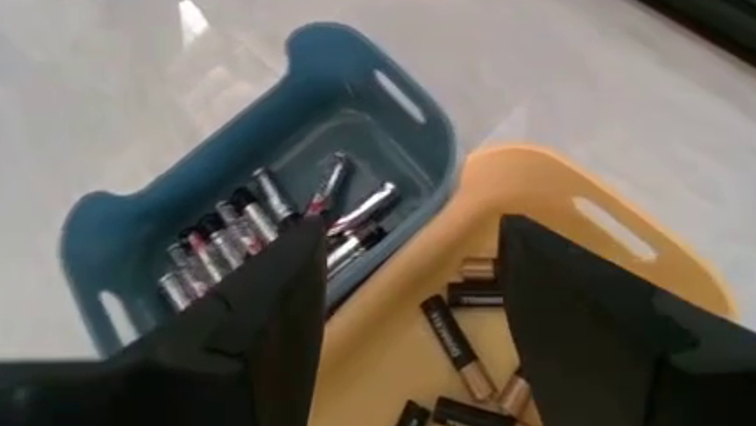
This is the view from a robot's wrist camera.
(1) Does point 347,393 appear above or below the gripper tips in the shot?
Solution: below
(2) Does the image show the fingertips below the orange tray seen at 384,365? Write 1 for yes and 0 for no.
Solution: 0
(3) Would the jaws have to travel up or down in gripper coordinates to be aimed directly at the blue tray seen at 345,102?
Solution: down
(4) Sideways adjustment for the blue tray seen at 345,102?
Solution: 0.019 meters left
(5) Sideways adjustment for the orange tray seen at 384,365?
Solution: 0.001 meters left
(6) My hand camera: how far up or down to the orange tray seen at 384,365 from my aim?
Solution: 0.110 meters down
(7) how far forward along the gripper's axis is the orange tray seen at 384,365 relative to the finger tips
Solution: 0.093 meters
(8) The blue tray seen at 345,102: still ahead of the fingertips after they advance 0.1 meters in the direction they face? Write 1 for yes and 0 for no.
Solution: 1
